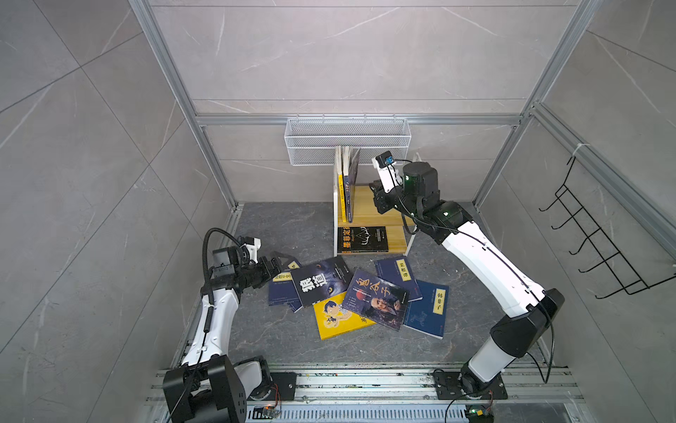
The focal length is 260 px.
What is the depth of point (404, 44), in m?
0.759
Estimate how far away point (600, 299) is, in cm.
64.2
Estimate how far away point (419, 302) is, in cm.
90.5
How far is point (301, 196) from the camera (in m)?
1.254
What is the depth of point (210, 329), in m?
0.470
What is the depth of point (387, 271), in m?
0.992
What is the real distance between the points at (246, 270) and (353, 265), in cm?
43.7
